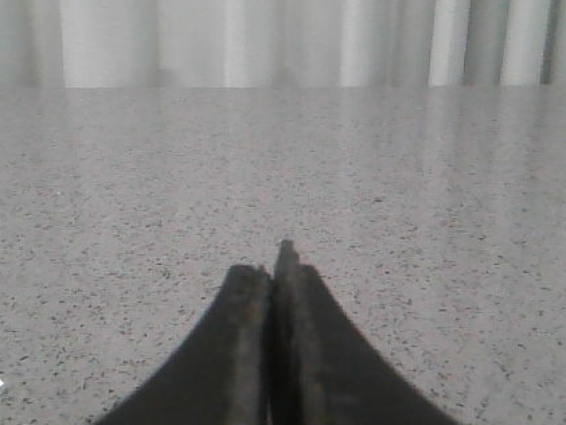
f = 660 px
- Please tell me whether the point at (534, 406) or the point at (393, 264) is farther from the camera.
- The point at (393, 264).
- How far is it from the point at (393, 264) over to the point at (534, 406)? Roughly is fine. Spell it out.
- Eleven centimetres.
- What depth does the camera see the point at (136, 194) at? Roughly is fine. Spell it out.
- Forty-four centimetres.
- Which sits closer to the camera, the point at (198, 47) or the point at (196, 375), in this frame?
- The point at (196, 375).
